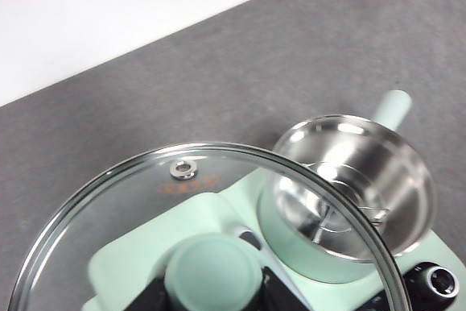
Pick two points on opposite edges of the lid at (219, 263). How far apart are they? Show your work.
True span ~ 15.1 cm
Endpoints: (24, 263), (394, 263)
Apparent span = 394 - 24 = 370 px
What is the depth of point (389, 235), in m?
0.365
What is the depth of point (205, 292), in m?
0.102
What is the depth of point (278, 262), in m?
0.390
